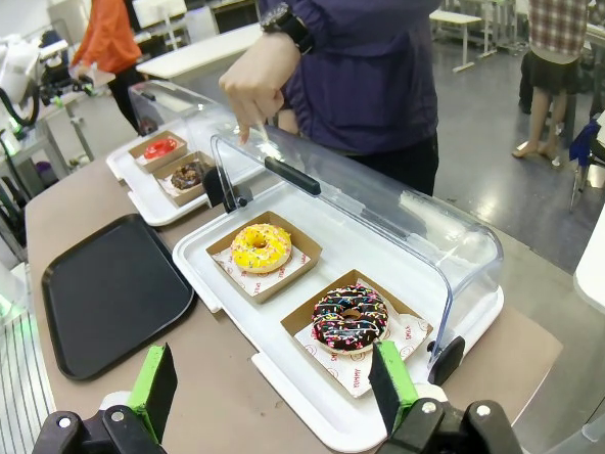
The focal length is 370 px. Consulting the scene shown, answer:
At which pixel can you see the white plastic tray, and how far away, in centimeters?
[204, 280], 55.9 centimeters

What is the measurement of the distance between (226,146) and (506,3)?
15.131 ft

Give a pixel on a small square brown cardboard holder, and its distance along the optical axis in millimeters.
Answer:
(301, 256), 573 millimeters

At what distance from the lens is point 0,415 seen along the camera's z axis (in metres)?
0.550

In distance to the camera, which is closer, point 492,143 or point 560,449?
point 560,449

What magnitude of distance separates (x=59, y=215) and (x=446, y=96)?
3.054 m

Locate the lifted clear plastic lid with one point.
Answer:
[408,212]

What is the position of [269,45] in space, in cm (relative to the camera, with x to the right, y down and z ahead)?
(-3.8, -21.0, 39.2)

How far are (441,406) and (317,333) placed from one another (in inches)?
14.05

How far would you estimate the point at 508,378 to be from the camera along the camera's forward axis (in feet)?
1.218

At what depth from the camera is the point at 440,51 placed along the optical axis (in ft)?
13.095

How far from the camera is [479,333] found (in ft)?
1.310

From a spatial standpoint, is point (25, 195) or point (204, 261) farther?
point (25, 195)

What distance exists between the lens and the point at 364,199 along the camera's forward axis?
1.171 ft

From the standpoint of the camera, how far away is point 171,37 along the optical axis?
10.706 feet

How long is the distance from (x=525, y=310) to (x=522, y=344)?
1.121 meters

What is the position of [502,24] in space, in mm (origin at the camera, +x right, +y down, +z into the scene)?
(2446, -2485, 3568)

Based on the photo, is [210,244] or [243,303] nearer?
[243,303]

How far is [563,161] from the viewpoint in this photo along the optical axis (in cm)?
199.2

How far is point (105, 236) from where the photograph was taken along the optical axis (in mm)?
702
